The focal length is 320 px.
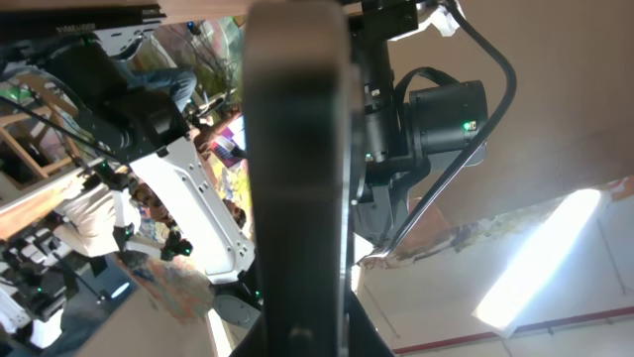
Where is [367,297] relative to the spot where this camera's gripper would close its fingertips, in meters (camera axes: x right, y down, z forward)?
(0.461, 1.064, 2.881)

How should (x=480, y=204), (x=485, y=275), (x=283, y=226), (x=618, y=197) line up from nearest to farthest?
(x=283, y=226)
(x=480, y=204)
(x=618, y=197)
(x=485, y=275)

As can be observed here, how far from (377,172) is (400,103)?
0.063 m

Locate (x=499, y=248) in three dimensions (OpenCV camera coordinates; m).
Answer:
(1.490, 0.561, 2.605)

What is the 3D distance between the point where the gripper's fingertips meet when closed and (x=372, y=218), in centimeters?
21.0

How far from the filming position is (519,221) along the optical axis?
2.510 m

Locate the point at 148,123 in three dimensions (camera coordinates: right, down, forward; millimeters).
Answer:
(-185, -61, 349)

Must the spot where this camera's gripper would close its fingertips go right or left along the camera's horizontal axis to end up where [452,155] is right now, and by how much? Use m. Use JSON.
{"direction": "right", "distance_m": 0.117}

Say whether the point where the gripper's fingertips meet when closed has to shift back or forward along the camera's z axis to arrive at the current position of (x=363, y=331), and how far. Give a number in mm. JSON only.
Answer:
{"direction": "back", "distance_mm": 33}

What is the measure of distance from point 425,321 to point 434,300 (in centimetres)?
18.6

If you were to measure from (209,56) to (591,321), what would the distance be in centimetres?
305.9

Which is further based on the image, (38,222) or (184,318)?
(184,318)

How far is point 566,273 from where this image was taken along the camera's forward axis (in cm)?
200.0

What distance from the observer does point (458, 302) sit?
250.2cm

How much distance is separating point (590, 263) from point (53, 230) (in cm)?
333.4

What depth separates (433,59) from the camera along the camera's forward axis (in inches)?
28.24

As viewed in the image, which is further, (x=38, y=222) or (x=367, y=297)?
(x=367, y=297)

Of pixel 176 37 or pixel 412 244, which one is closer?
pixel 176 37

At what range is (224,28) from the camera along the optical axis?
229.7 centimetres

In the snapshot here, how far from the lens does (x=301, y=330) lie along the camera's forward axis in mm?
61

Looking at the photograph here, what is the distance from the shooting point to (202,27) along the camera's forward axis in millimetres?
2275

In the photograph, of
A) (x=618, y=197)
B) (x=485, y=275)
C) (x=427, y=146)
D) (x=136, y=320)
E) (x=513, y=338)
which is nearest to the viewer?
(x=427, y=146)

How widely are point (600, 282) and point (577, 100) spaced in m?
1.866

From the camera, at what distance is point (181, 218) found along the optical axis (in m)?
0.398

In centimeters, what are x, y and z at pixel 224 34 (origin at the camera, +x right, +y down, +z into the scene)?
(-67.4, -105.2, 231.3)

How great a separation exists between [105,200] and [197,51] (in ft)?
3.971

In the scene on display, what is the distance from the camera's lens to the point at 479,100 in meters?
0.261
